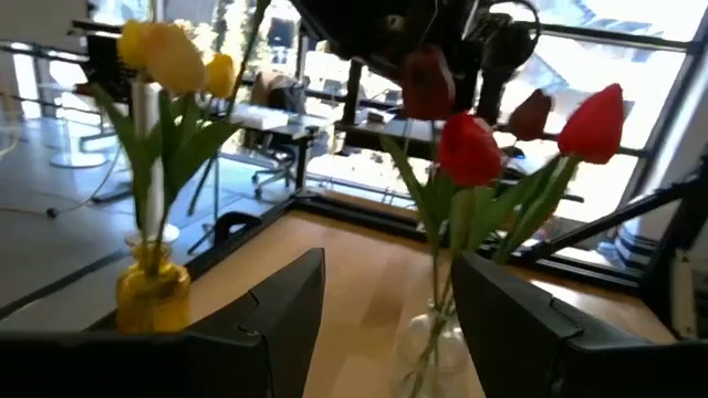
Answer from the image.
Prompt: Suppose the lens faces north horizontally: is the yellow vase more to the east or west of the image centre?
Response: West.

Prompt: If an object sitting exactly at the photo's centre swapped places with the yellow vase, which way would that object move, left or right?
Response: Left.

